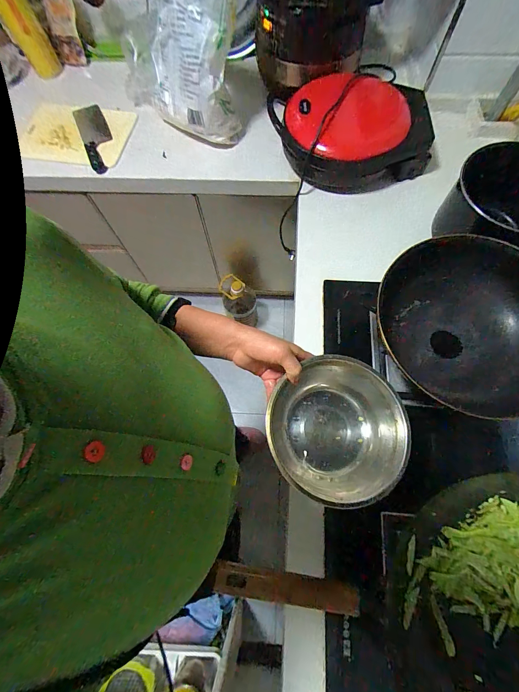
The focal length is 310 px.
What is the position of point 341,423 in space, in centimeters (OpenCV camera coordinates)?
(12.3, 11.6, 46.6)

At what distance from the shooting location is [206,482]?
0.949ft

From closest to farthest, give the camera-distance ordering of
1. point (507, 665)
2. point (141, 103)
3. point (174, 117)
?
point (507, 665), point (174, 117), point (141, 103)

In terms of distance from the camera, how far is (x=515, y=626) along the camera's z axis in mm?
437

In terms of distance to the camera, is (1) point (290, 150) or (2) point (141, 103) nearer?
(1) point (290, 150)

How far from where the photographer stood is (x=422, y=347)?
601mm

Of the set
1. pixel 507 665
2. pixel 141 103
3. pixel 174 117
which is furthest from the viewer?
pixel 141 103

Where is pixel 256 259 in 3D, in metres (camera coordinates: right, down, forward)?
(-0.013, -0.372, 1.331)

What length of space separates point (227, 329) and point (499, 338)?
0.486 metres

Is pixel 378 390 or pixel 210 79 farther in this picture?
pixel 210 79

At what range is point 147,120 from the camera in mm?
953

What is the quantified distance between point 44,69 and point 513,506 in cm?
164.7

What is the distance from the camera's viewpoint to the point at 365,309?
0.730 metres

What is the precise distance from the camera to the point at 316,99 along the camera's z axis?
804 mm

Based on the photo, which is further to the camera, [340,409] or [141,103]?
[141,103]

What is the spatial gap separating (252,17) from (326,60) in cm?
22.5

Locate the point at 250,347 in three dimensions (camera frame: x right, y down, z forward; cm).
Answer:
(-1.2, 0.2, 41.7)

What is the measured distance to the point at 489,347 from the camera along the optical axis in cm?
55.7

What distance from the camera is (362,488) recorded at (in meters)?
0.399

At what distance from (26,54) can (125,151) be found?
20.05 inches

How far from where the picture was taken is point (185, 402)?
29.2 cm

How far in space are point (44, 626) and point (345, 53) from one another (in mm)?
1193

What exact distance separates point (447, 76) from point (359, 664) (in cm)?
130.0
